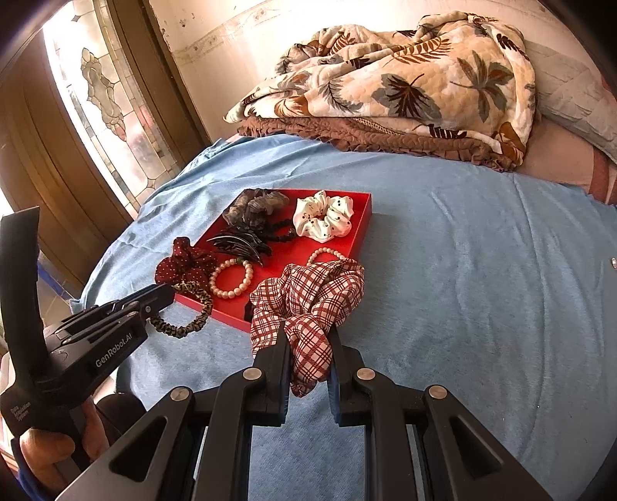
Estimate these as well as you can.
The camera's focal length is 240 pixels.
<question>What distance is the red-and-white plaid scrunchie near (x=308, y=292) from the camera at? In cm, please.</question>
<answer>Roughly 12.3 centimeters</answer>
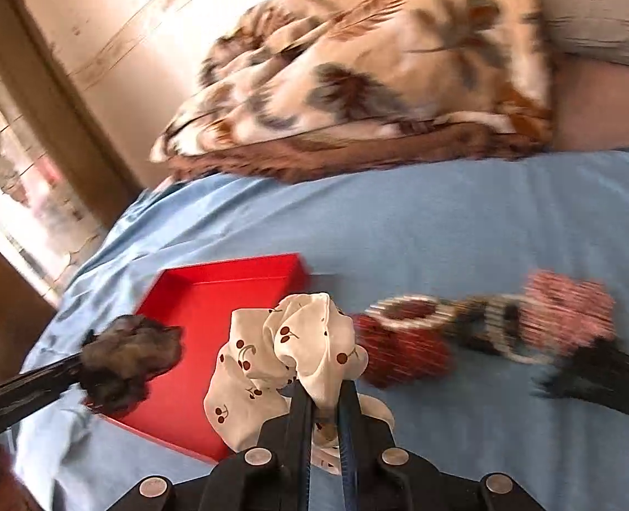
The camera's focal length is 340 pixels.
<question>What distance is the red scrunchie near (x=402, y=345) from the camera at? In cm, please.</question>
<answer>Roughly 24.7 centimeters</answer>
